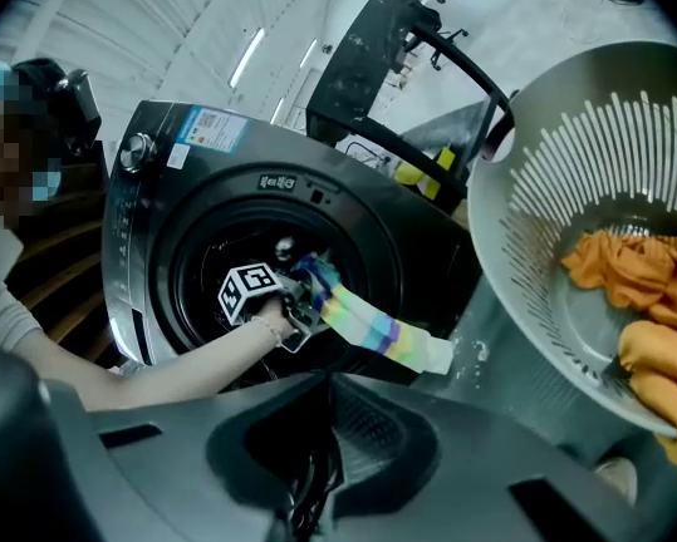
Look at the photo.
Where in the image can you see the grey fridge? grey fridge not found
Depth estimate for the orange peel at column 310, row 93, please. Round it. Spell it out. no orange peel in this image
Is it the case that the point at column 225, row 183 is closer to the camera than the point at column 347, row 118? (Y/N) Y
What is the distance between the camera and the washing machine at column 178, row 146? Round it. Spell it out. twenty-one centimetres
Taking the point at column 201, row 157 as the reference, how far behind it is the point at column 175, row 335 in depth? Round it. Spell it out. eight centimetres
